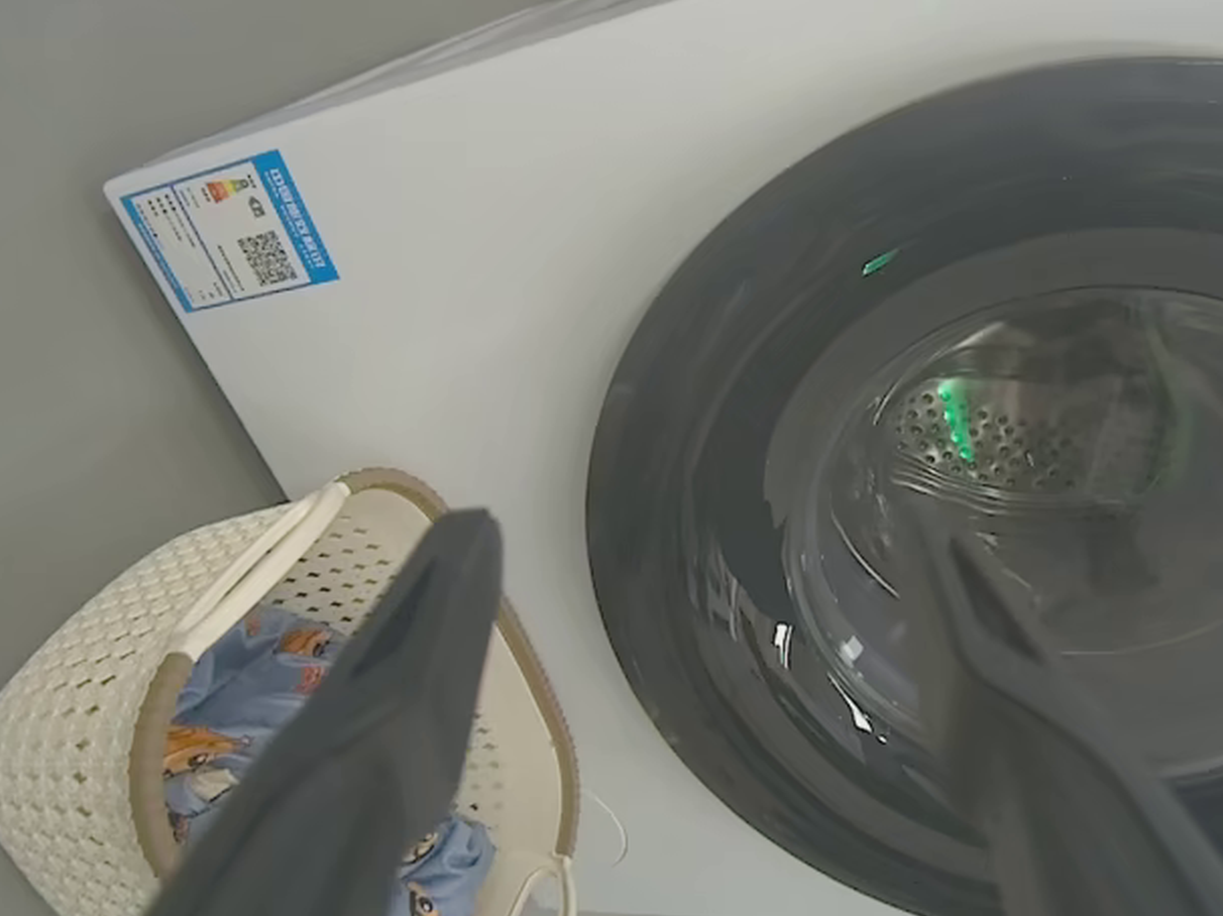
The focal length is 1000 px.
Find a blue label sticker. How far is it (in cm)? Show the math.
Location: (227, 229)
Opposite edges: (209, 169), (248, 296)
Apparent size = sqrt((248 - 209)^2 + (296 - 169)^2) = 133 px
Actual size ≈ 6.2 cm
Depth = focal length * actual size / apparent size = 1000 * 6.2 / 133 = 46.6 cm
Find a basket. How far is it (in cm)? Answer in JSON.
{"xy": [73, 727], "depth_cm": 36.9}
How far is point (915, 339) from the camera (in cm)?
41.7
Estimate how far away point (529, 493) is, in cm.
50.9
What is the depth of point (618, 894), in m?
0.68
